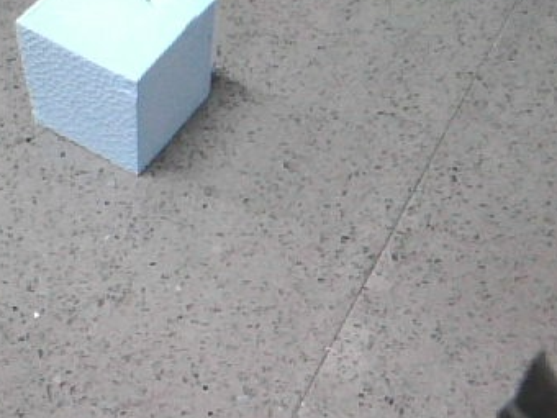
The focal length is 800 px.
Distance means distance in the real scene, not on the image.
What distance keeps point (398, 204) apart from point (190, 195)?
0.307 feet

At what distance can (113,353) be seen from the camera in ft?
1.014

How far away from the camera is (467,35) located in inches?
17.41

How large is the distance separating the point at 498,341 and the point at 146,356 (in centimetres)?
14.2

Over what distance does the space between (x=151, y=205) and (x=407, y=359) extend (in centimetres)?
12.7

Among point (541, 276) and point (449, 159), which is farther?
point (449, 159)

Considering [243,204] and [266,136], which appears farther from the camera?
[266,136]

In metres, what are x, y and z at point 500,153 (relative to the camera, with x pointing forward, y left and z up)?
(0.395, -0.104, 0.026)

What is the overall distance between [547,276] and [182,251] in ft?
0.512

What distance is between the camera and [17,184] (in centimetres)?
35.1

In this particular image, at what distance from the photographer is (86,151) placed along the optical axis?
36.6 cm

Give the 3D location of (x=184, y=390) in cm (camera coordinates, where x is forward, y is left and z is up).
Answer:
(30.4, 3.6, -7.0)

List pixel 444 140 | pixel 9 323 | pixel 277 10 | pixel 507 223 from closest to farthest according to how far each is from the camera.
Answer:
1. pixel 9 323
2. pixel 507 223
3. pixel 444 140
4. pixel 277 10

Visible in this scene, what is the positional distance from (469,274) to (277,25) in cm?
16.8

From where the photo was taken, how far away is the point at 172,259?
33.8 cm

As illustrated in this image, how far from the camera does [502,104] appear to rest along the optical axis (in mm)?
414

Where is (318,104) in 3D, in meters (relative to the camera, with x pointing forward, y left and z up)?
(0.401, -0.019, 0.051)

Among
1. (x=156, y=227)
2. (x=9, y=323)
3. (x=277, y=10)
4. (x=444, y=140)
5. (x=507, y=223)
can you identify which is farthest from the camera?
(x=277, y=10)

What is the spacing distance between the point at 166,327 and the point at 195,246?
0.133 feet

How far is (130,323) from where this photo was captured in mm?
317

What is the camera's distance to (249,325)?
324mm

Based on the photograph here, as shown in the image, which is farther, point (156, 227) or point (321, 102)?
point (321, 102)

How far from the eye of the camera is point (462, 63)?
1.407 feet
